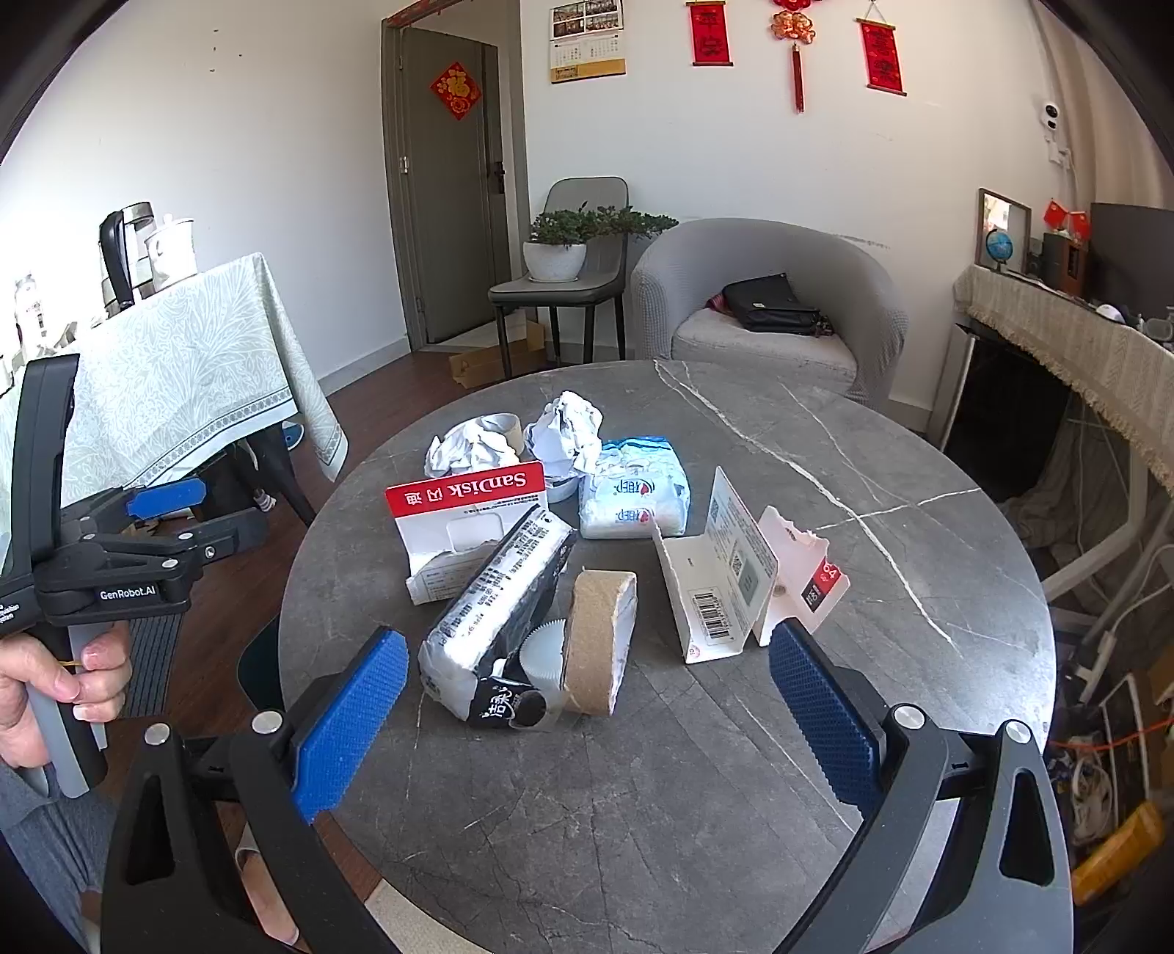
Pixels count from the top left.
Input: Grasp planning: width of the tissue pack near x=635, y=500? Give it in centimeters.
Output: 5.9 cm
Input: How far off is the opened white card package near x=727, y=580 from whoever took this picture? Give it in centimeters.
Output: 19.3 cm
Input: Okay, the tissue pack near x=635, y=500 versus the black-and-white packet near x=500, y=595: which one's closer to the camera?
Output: the black-and-white packet
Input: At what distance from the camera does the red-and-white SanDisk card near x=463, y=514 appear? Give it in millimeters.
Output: 211 mm
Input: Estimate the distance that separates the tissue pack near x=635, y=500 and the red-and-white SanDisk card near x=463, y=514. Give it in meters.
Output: 0.088 m
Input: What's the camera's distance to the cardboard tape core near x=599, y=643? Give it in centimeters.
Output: 14.3 cm
